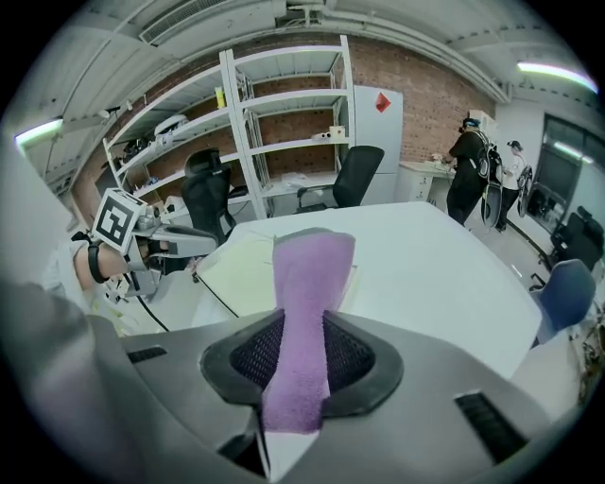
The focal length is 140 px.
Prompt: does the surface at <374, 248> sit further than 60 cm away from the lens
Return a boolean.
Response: False

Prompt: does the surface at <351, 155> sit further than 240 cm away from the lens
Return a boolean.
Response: False

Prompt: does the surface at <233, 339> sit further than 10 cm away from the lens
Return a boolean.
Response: False

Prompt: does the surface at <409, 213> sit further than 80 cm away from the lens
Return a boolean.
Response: False

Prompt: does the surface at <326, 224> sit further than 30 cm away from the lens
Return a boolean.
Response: True

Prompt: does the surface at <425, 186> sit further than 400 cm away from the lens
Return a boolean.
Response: False

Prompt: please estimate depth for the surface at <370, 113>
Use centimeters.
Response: The depth is 99.6 cm.

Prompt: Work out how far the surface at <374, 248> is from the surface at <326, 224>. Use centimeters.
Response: Around 16.7 cm.

